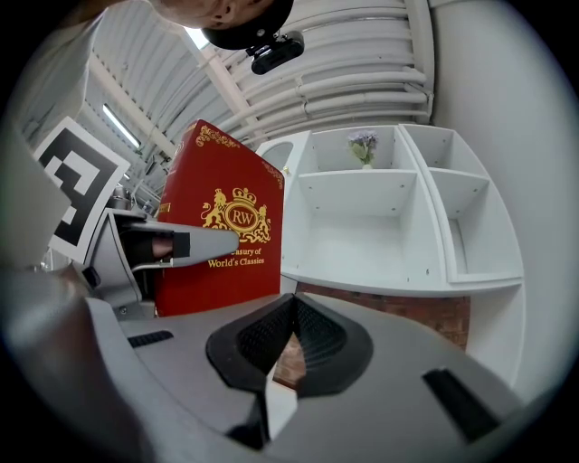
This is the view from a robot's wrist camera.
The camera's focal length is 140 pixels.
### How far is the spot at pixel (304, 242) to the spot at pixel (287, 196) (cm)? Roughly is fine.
23 centimeters.

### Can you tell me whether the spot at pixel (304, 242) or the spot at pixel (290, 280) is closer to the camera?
The spot at pixel (290, 280).

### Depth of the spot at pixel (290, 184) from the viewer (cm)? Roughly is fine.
42 centimeters.

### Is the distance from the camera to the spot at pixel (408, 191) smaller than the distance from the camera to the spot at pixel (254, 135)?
Yes.

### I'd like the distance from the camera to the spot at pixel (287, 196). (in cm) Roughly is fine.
40 centimeters.

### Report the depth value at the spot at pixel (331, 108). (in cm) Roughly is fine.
87 centimeters.

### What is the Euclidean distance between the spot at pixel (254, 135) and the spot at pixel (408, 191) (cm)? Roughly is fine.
157 centimeters.

